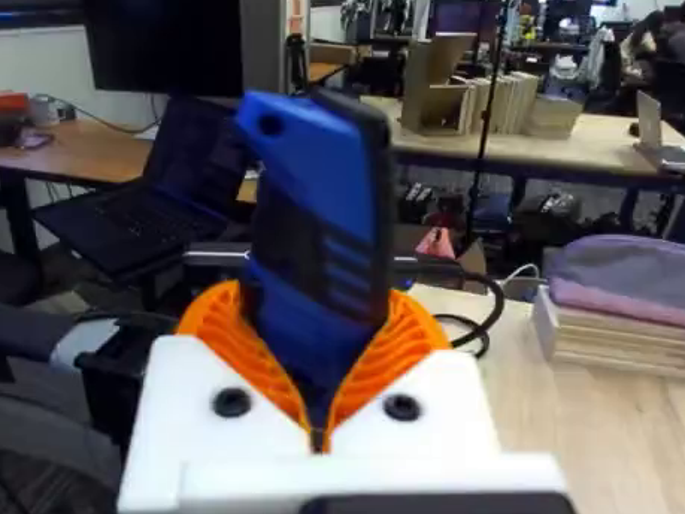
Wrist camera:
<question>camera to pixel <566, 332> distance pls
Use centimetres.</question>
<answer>Around 74.7 cm</answer>
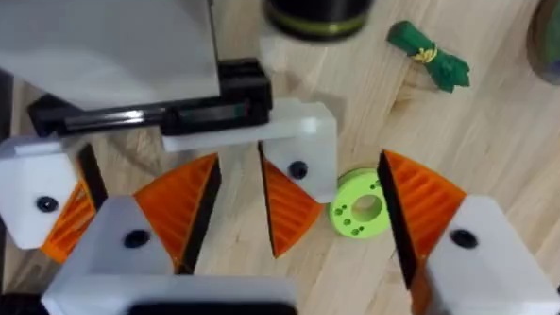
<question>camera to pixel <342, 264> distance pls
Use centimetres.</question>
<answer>Around 45.7 cm</answer>
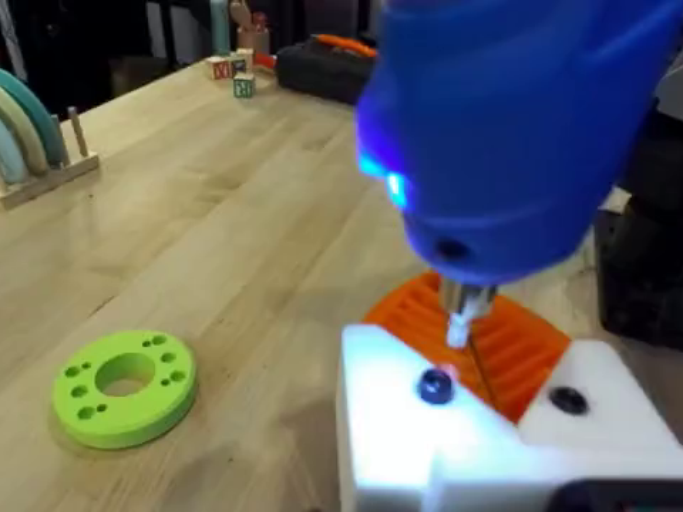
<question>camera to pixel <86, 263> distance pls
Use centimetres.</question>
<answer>Around 46.0 cm</answer>
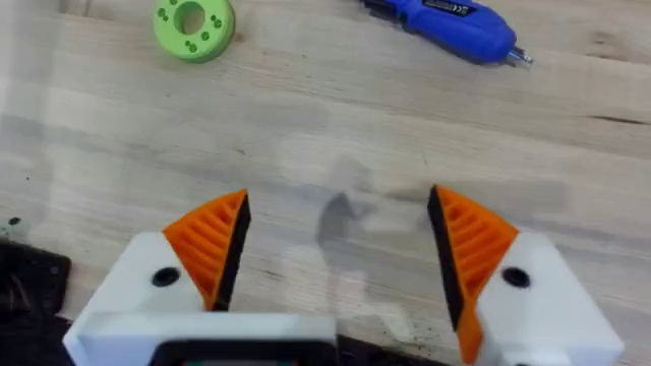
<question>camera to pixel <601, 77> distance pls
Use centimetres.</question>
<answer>Around 37.1 cm</answer>
